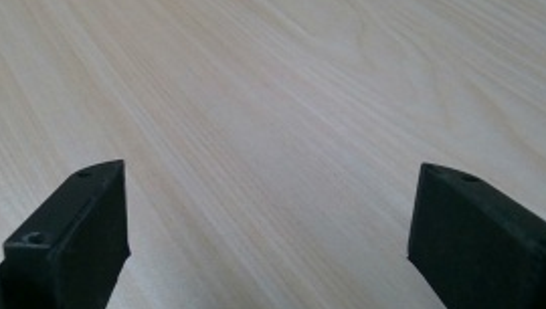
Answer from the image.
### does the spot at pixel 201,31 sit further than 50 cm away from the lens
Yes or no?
No

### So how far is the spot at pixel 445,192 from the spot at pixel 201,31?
Approximately 15.0 cm

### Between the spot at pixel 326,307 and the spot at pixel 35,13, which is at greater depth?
The spot at pixel 35,13

